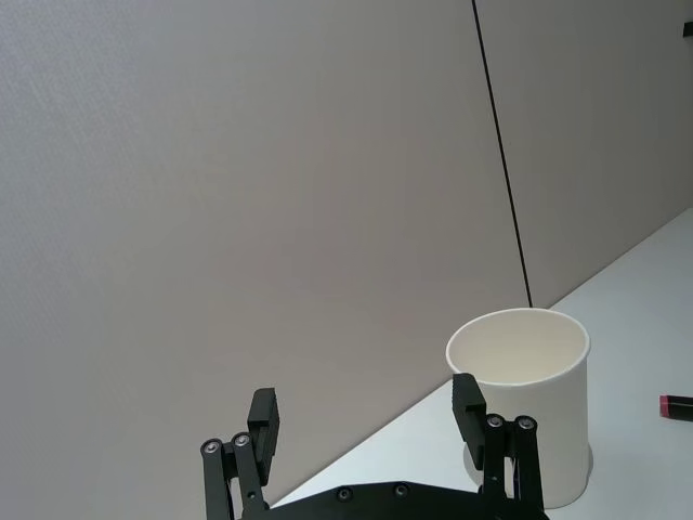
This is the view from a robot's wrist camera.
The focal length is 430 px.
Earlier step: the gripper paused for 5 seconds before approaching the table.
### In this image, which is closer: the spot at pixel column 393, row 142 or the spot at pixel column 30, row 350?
the spot at pixel column 30, row 350

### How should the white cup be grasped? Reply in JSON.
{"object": "white cup", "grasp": "around the sides or by the rim", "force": "gentle", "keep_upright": true}

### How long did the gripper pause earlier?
It paused for 5 seconds.

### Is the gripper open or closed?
It is open.

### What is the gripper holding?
The gripper isn't holding anything.

